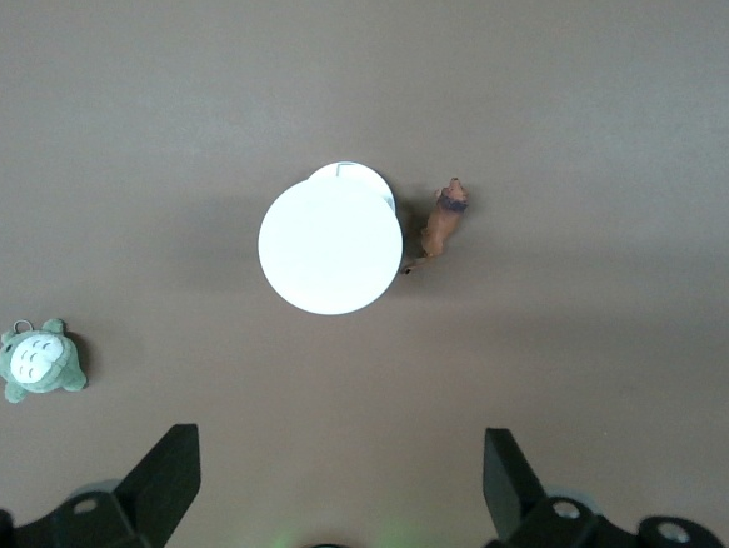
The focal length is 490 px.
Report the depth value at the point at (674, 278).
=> 604 mm
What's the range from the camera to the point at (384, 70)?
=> 571 mm
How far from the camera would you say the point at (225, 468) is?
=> 684 mm
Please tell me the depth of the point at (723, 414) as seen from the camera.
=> 637 mm
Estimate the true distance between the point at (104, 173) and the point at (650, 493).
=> 845 mm
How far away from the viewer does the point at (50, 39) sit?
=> 578 mm
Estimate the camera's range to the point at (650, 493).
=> 664 mm
